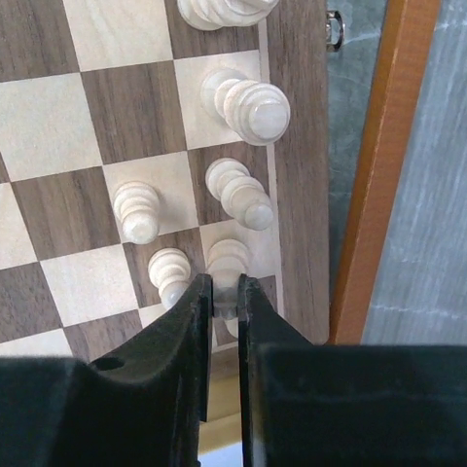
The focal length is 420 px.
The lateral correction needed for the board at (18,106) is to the left.
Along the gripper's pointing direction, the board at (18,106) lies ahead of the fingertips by three centimetres.
